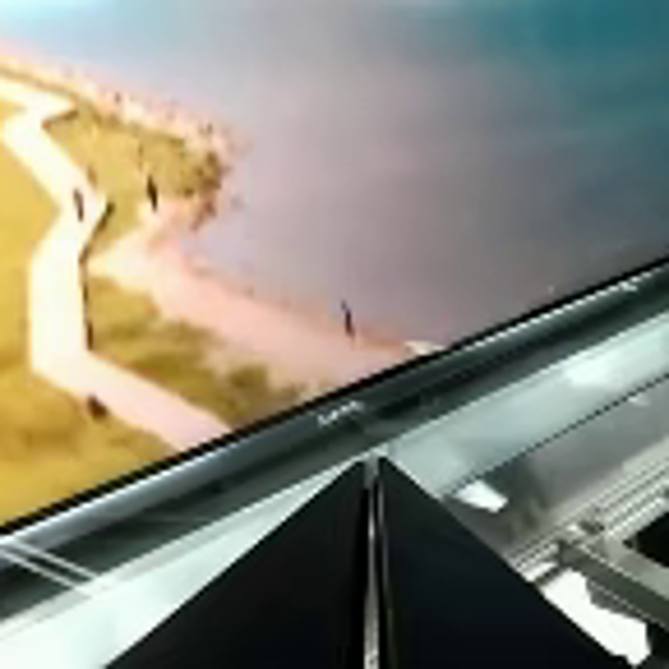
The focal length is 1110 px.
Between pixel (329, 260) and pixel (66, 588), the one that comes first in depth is pixel (66, 588).
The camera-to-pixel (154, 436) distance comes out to 47.6 cm.
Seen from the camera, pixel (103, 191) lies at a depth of 44.5 cm.
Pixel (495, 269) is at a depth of 61.3 cm.
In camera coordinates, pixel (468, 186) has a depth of 58.9 cm.
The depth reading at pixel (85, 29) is 43.3 cm.
